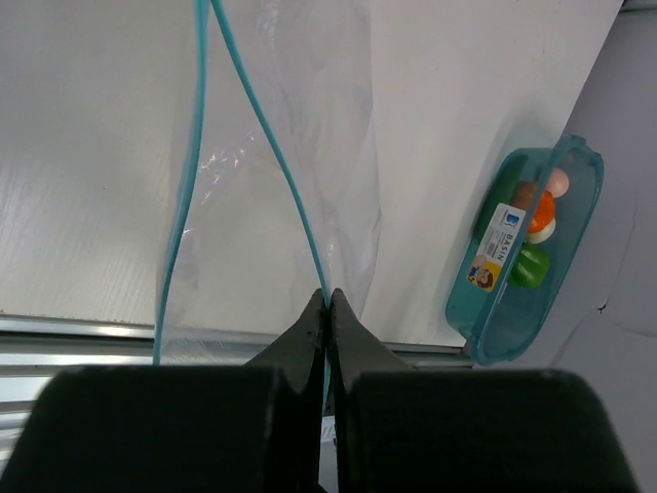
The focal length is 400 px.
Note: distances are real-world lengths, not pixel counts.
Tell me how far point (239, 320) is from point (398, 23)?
33.3cm

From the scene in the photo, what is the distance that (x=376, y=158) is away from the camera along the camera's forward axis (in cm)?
43.7

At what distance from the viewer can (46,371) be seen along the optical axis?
0.299m

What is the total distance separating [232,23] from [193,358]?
0.955 ft

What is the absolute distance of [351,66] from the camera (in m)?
0.377

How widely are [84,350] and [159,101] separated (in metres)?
0.201

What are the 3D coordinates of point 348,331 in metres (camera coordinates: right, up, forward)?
(0.004, -0.021, 0.103)

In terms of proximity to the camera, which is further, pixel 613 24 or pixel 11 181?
pixel 613 24

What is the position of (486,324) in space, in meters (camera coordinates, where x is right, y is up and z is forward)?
(0.215, -0.103, 0.557)

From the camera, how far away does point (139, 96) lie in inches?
10.76

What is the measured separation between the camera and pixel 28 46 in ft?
0.754

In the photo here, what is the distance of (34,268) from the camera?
0.272m

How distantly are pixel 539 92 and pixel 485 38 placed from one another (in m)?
0.178

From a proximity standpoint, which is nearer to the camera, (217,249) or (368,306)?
(217,249)

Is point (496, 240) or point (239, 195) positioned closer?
point (239, 195)

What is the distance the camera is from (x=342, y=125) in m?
0.396

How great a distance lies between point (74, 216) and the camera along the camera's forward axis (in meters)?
0.276

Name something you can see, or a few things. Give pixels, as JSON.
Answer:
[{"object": "clear zip-top bag", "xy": [309, 154]}]
